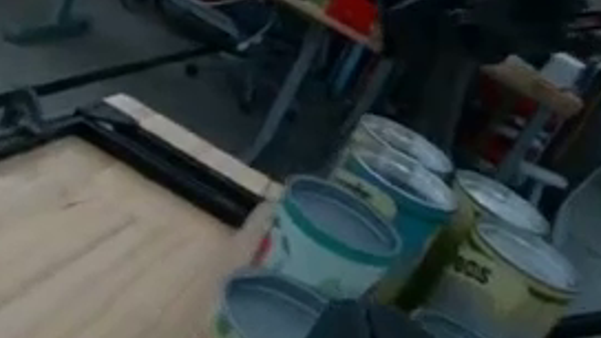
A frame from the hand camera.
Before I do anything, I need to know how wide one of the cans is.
roughly 0.059 meters
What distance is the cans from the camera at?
roughly 0.317 meters
